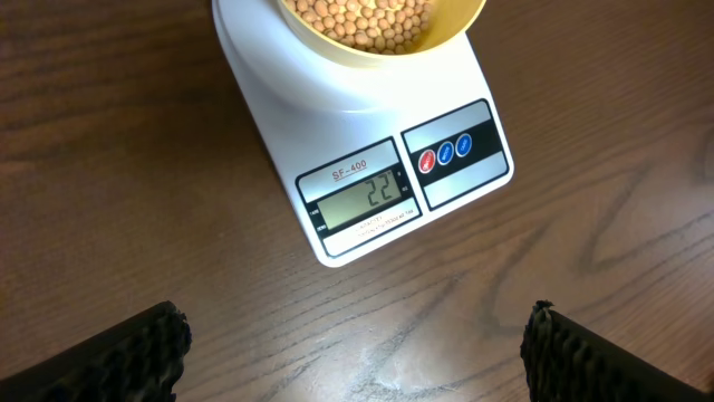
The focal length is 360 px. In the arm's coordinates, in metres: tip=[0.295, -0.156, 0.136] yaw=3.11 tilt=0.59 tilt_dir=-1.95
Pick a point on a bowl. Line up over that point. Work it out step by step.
Bowl: at (444, 20)
Where the gripper would land: (309, 272)
Offset right in the image ≈ 0.063 m
Offset up in the image ≈ 0.139 m
Image right, in the arm's axes = (cos(yaw), sin(yaw)) = (cos(3.11), sin(3.11)) = (-1.000, 0.032)
Image up, in the arm's axes = (-sin(yaw), cos(yaw)) = (-0.032, -1.000)
Move = offset right × image right + offset up × image up = 0.063 × (-1.000, 0.032) + 0.139 × (-0.032, -1.000) = (-0.067, -0.137) m
New position = tip + move = (0.295, -0.156) + (-0.067, -0.137) = (0.228, -0.293) m
Distance to move = √((-0.067)² + (-0.137)²) = 0.153 m
Lined up before moving (within 0.02 m)? 0.153 ≥ 0.02, so no
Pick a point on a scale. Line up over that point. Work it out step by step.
Scale: at (385, 139)
Where the gripper would land: (309, 272)
Offset right in the image ≈ 0.043 m
Offset up in the image ≈ 0.084 m
Image right, in the arm's axes = (cos(yaw), sin(yaw)) = (cos(3.11), sin(3.11)) = (-1.000, 0.032)
Image up, in the arm's axes = (-sin(yaw), cos(yaw)) = (-0.032, -1.000)
Move = offset right × image right + offset up × image up = 0.043 × (-1.000, 0.032) + 0.084 × (-0.032, -1.000) = (-0.046, -0.083) m
New position = tip + move = (0.295, -0.156) + (-0.046, -0.083) = (0.249, -0.239) m
Distance to move = √((-0.046)² + (-0.083)²) = 0.095 m
Lined up before moving (within 0.02 m)? 0.095 ≥ 0.02, so no
